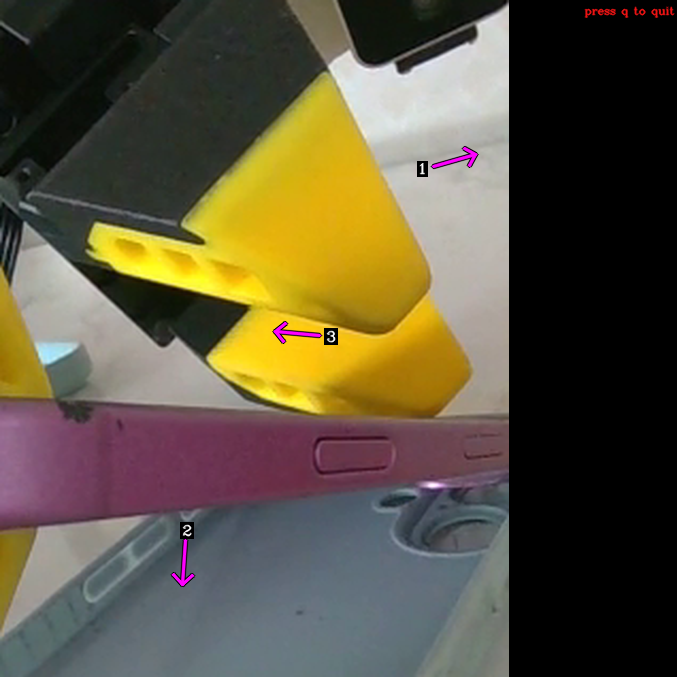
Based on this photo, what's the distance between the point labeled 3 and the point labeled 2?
0.065 m.
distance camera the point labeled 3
0.200 m.
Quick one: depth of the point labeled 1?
0.598 m.
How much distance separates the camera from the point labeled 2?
0.164 m.
